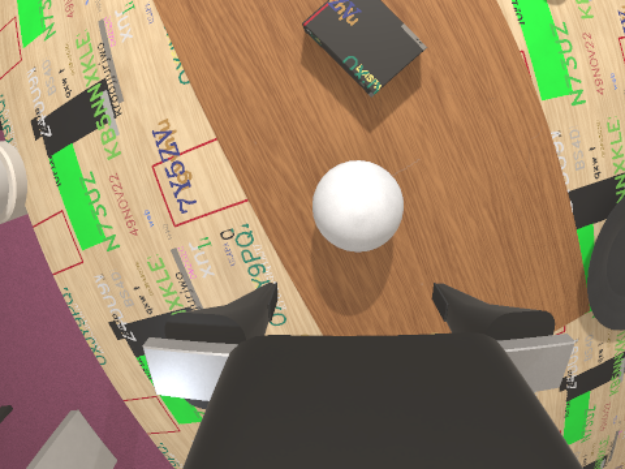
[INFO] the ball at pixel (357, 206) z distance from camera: 9.3 inches.
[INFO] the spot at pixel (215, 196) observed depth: 12.2 inches.
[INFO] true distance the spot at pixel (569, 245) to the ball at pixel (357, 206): 9.0 inches.
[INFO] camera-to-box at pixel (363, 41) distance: 9.6 inches.
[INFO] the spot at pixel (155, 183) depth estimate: 12.2 inches.
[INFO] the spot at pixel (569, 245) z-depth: 11.8 inches.
